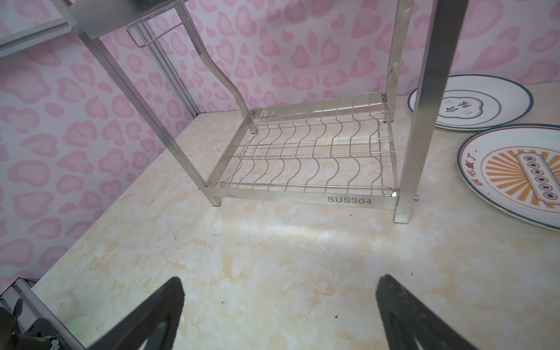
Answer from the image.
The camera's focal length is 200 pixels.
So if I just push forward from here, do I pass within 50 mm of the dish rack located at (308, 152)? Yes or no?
no

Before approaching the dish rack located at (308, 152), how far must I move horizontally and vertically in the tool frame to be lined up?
right by 80 mm, down by 85 mm

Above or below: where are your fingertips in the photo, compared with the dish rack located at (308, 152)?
below

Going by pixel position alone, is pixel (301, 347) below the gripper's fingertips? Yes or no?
yes

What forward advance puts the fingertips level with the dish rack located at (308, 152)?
around 403 mm

